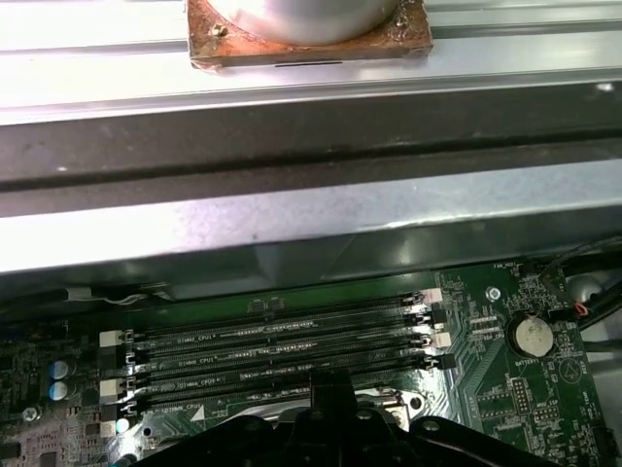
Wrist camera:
> Depth to the point at x=376, y=341, please.
Options: 0.087 meters | 0.018 meters | 0.040 meters | 0.190 meters
0.190 meters
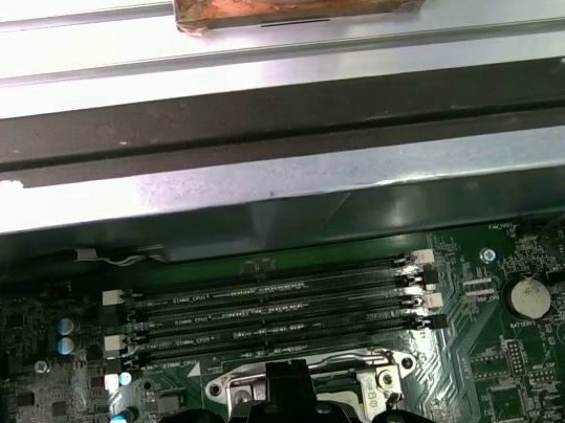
> Depth to the point at x=415, y=247, please.
Options: 0.043 meters | 0.074 meters | 0.217 meters | 0.126 meters
0.217 meters
